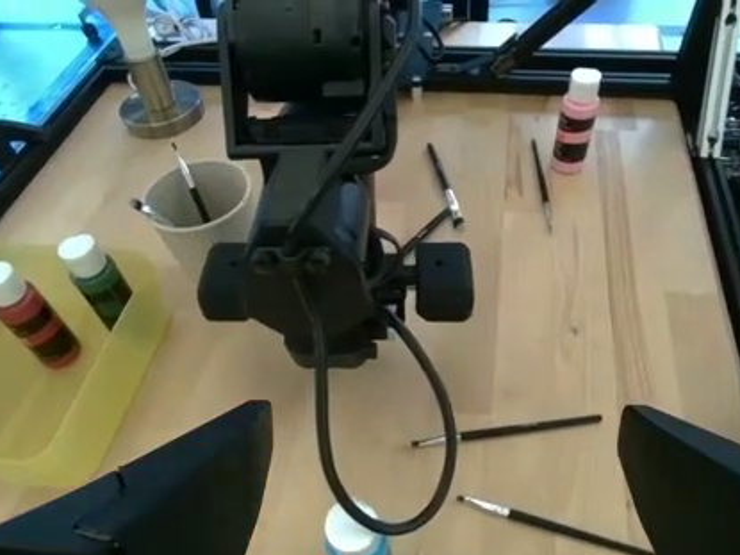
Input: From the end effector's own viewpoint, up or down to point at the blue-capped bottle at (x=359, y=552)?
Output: down
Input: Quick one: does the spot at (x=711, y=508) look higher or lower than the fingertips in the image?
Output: lower
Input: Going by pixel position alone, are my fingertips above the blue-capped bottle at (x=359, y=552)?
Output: yes
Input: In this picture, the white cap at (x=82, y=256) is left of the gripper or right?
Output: left
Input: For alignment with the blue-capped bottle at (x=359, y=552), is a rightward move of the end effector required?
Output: no
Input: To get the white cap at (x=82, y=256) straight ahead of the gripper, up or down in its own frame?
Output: down
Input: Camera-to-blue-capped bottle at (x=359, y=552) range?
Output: 0.283 metres
